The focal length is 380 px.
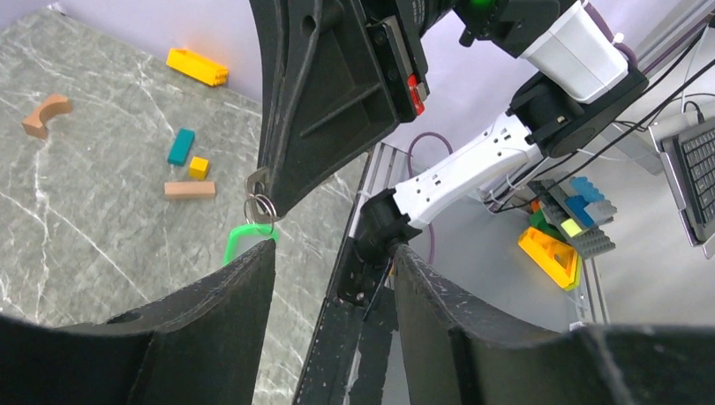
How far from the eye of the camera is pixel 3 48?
639 mm

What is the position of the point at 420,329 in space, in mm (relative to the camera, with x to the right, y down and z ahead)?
(15, 31, 93)

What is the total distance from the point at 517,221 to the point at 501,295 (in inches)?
8.44

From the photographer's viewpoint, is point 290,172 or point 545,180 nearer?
point 290,172

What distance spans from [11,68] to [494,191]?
3.079 feet

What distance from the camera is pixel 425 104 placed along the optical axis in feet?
2.49

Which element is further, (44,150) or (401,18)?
(44,150)

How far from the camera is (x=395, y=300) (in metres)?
0.63

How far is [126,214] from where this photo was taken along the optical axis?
554 mm

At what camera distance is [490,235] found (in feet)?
2.67

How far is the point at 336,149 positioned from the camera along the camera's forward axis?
0.18 metres

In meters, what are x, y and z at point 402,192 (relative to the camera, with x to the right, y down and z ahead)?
(0.065, -0.014, 0.549)

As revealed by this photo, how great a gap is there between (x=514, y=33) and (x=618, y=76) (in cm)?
19.5

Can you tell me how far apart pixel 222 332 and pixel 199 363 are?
0.042 ft

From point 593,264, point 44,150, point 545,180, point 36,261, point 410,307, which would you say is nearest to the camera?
point 410,307

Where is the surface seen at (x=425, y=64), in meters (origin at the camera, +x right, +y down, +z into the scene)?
(0.034, -0.069, 0.193)

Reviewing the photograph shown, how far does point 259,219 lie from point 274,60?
0.241ft

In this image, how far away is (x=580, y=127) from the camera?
0.43 metres

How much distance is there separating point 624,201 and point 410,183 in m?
0.80

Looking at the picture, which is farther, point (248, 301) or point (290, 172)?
point (290, 172)

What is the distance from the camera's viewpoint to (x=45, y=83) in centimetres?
63.1

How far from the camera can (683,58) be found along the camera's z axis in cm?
57.3

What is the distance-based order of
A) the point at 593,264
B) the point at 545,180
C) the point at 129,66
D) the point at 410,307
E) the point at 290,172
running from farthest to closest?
the point at 593,264 > the point at 545,180 > the point at 129,66 > the point at 290,172 > the point at 410,307
